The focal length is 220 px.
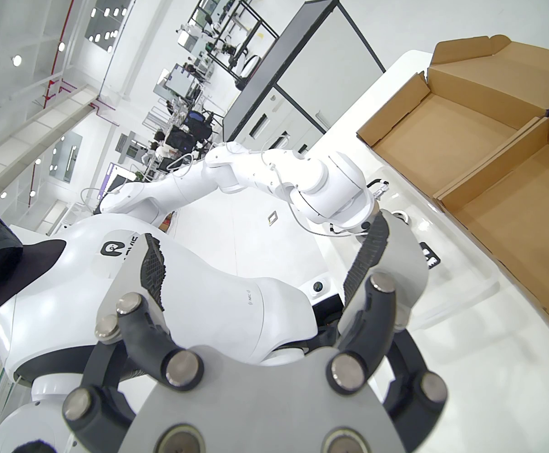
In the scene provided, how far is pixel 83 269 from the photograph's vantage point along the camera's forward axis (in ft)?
1.021

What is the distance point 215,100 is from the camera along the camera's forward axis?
4.007 metres

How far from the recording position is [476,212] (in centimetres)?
39.6

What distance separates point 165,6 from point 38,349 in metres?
5.645

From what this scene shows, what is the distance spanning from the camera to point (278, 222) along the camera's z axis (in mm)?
2105

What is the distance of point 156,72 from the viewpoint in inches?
164.21

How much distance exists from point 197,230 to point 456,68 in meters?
3.685

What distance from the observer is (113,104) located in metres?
4.535

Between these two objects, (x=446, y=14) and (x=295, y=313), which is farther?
(x=446, y=14)

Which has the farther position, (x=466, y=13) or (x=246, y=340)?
(x=466, y=13)

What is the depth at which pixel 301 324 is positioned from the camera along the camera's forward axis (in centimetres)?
56.1

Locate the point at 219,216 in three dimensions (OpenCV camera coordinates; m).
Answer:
(-0.897, -0.151, 3.328)

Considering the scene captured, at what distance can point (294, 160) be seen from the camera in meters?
0.342

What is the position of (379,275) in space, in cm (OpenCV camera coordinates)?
(3.6, 1.7, 7.6)

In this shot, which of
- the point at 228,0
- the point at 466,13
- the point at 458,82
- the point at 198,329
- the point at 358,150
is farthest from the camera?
the point at 228,0

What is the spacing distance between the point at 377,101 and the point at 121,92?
19.064 ft

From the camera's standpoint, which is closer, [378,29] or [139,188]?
[139,188]

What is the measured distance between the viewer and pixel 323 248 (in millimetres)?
660

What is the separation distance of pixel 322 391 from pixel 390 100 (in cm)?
71.0

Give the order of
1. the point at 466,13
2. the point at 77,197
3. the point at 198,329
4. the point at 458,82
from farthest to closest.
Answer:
the point at 77,197 > the point at 466,13 > the point at 458,82 > the point at 198,329

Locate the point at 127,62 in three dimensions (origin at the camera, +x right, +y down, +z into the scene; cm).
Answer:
(-299.9, -333.7, 403.4)

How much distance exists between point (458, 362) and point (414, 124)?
1.798 feet

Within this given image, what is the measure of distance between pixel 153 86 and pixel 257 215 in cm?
414.9
